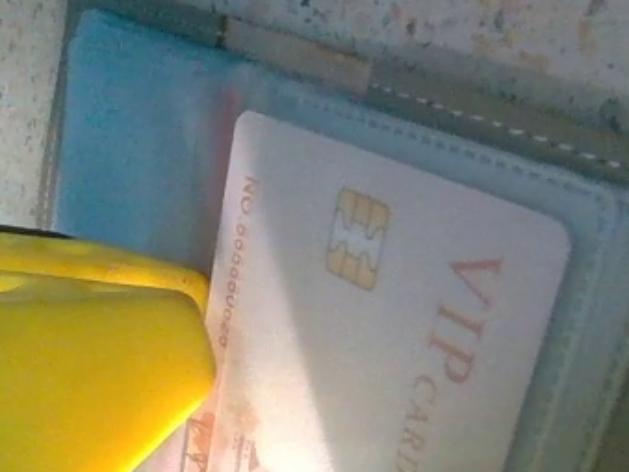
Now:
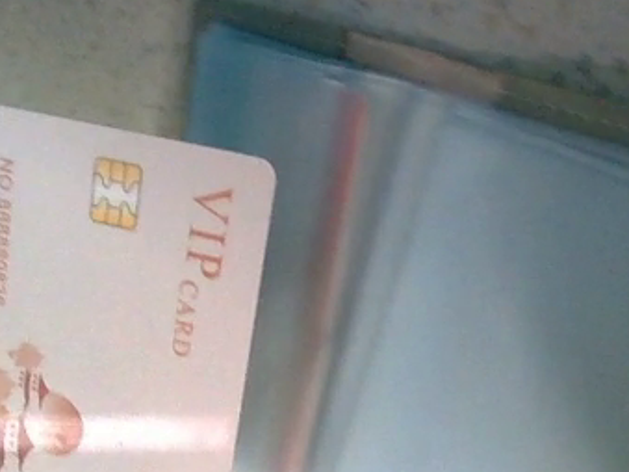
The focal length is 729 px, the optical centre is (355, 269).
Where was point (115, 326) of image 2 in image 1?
out of view
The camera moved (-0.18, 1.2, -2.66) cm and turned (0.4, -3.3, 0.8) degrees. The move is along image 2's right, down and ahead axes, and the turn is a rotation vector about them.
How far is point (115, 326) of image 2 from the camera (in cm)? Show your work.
Match in image 1: out of view, so can't triangulate
Depth ≈ 12.8 cm
